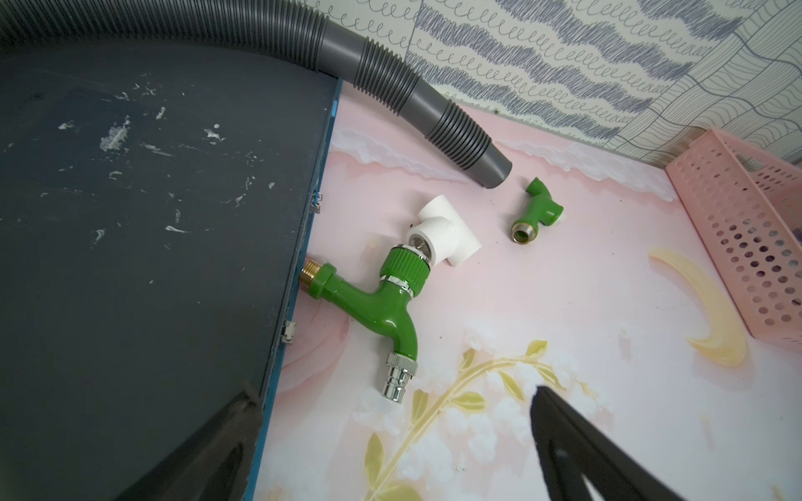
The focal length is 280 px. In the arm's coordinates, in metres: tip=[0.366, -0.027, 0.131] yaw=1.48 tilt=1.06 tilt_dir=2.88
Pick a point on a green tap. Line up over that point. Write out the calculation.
Green tap: at (377, 308)
Going straight down, the gripper lands at: (345, 421)
Gap right in the picture: about 0.014 m
Gap up in the picture: about 0.070 m
Picture right, in the arm's axes = (cos(yaw), sin(yaw)) = (cos(1.48), sin(1.48)) = (0.091, 0.996)
Picture up, in the arm's axes = (-sin(yaw), cos(yaw)) = (-0.996, 0.091)
Move = gap right * picture right + gap up * picture up = 0.014 * (0.091, 0.996) + 0.070 * (-0.996, 0.091) = (-0.068, 0.020) m
Goal = tip + move = (0.366, -0.027) + (-0.068, 0.020) = (0.298, -0.007) m
Distance to move = sqrt((-0.068)^2 + 0.020^2) = 0.071 m
Lined up before the move (within 0.02 m)? 0.071 >= 0.02, so no
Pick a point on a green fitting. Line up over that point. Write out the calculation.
Green fitting: at (544, 211)
Going straight down, the gripper lands at: (345, 421)
Gap right in the picture: about 0.215 m
Gap up in the picture: about 0.202 m
Picture right, in the arm's axes = (cos(yaw), sin(yaw)) = (cos(1.48), sin(1.48)) = (0.091, 0.996)
Picture up, in the arm's axes = (-sin(yaw), cos(yaw)) = (-0.996, 0.091)
Move = gap right * picture right + gap up * picture up = 0.215 * (0.091, 0.996) + 0.202 * (-0.996, 0.091) = (-0.182, 0.233) m
Goal = tip + move = (0.366, -0.027) + (-0.182, 0.233) = (0.184, 0.206) m
Distance to move = sqrt((-0.182)^2 + 0.233^2) = 0.296 m
Lined up before the move (within 0.02 m)? 0.296 >= 0.02, so no
